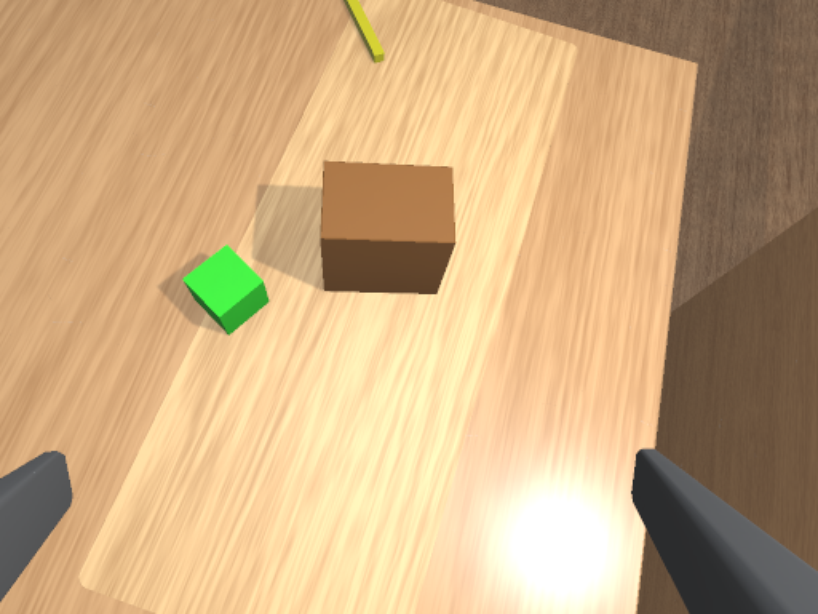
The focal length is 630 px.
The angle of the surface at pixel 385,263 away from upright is 0°.
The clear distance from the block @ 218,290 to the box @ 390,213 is 45 millimeters.
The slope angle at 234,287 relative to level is 0°.
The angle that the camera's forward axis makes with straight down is 22°.
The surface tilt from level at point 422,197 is 0°.
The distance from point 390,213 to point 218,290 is 142 millimeters.
